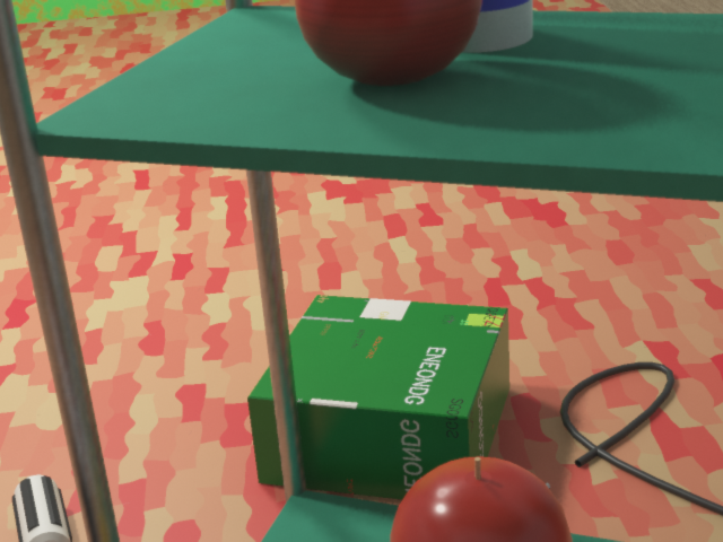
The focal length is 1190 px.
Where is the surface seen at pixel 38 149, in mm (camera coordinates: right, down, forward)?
(-106, -40, 394)

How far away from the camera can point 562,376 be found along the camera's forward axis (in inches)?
29.61

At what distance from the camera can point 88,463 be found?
0.44 metres

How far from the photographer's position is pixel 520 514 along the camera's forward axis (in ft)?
1.67

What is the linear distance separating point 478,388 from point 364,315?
10.9 cm

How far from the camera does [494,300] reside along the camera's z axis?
85.0 centimetres

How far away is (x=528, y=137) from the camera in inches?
14.02

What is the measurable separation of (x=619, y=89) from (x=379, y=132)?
8.4cm

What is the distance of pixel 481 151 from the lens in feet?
1.14

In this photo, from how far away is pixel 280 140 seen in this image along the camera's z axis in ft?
1.21

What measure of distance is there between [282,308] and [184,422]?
0.556 ft

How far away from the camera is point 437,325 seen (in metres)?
0.70

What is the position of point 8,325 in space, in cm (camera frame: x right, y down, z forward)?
(-25.7, 4.0, 86.9)

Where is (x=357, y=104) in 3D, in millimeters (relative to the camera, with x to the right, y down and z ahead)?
(-1, -55, 396)

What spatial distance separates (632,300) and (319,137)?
1.682ft

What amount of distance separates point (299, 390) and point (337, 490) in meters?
0.06

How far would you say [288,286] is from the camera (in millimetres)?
895
